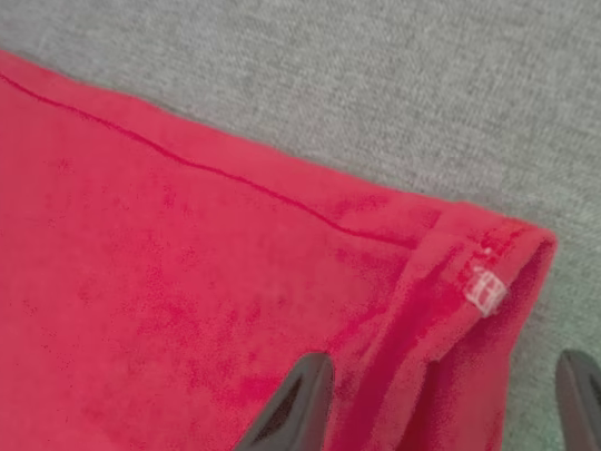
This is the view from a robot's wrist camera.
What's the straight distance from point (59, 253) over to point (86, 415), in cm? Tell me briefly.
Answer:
The direct distance between point (59, 253) and point (86, 415) works out to 4 centimeters.
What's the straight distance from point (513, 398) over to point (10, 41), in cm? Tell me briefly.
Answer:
The direct distance between point (513, 398) and point (10, 41) works out to 15 centimeters.
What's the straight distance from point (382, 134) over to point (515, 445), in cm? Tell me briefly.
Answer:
The direct distance between point (382, 134) and point (515, 445) works out to 8 centimeters.
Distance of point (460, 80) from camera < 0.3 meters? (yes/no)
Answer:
Yes.
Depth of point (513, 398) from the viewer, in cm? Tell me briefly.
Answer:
From the lens, point (513, 398) is about 11 centimeters away.
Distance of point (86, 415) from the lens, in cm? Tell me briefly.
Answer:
From the lens, point (86, 415) is about 14 centimeters away.
